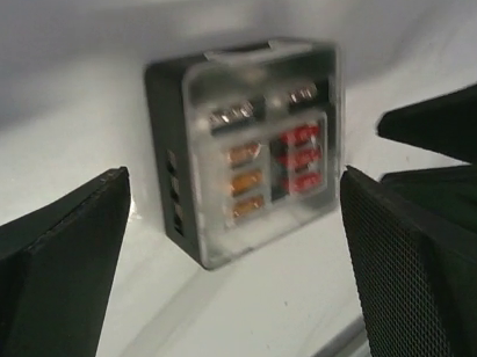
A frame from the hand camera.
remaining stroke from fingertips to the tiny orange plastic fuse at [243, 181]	1.7 cm.
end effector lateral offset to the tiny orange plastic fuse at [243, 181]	0.7 cm to the right.
